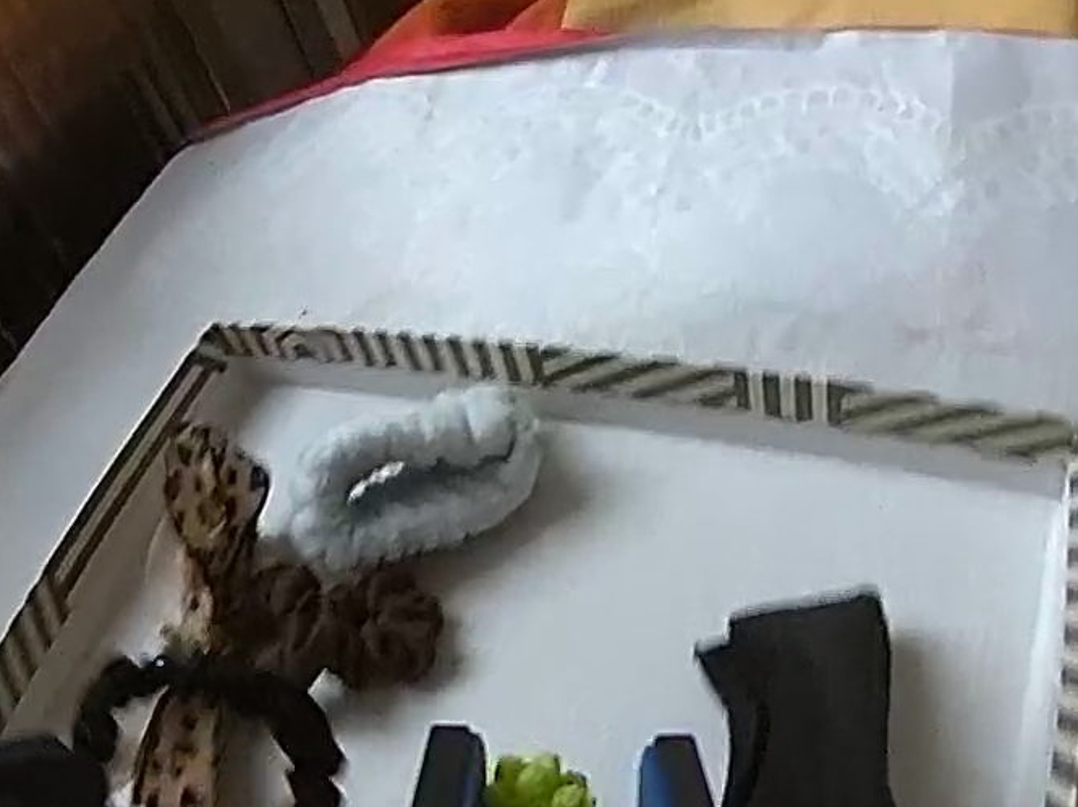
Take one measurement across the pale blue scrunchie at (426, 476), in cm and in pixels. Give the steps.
Real span ≈ 4.3 cm
Edges: (385, 420), (430, 550)
Span in pixels = sqrt((430 - 385)^2 + (550 - 420)^2) = 138 px
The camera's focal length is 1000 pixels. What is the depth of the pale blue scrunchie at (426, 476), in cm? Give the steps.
Distance = focal length * real span / span in pixels = 1000 * 4.3 / 138 = 31.2 cm
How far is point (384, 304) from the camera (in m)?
0.403
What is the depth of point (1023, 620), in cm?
26.5
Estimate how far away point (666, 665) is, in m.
0.285
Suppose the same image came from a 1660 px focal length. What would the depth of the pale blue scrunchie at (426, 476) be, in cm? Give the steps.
Distance = focal length * real span / span in pixels = 1660 * 4.3 / 138 = 51.7 cm
